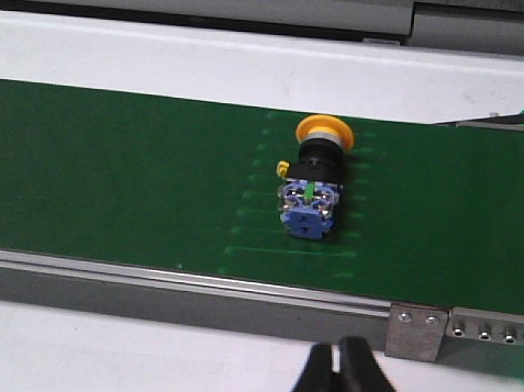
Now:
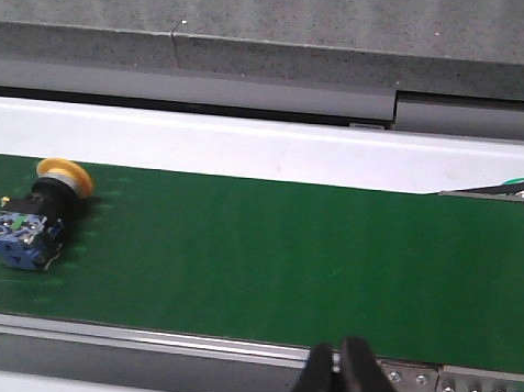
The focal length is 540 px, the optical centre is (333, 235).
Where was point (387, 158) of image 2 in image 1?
[402, 79]
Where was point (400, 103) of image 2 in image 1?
[418, 16]
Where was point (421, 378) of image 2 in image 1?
[431, 319]
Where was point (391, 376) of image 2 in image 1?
[402, 317]
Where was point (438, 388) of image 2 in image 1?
[448, 328]
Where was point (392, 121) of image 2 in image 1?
[409, 36]
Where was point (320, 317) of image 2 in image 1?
[330, 257]
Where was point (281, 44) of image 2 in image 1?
out of view
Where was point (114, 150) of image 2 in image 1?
[114, 70]
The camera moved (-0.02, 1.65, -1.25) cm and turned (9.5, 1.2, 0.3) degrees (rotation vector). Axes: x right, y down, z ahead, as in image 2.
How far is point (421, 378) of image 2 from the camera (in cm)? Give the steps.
Same point in image 1: (431, 319)
Lens distortion: small
With the camera's turn undone = (431, 319) rotated by (-9.5, -1.2, -0.3) degrees = (424, 413)
Disparity in y = 413 - 378 = 35 px
Pixels from centre = 413 - 235 = 178 px
Depth = (focal length * move down - pixels from centre * move ahead) / disparity = (540 * 1.65 - 178 * (-1.25)) / 35 = (891 - (-222.5)) / 35 = 1113.5 / 35 = 31.8 cm
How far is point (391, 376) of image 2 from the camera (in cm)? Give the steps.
Same point in image 1: (402, 317)
Lens distortion: small
With the camera's turn undone = (402, 317) rotated by (-9.5, -1.2, -0.3) degrees = (394, 411)
Disparity in y = 411 - 376 = 35 px
Pixels from centre = 411 - 235 = 176 px
Depth = (focal length * move down - pixels from centre * move ahead) / disparity = (540 * 1.65 - 176 * (-1.25)) / 35 = (891 - (-220)) / 35 = 1111 / 35 = 31.7 cm
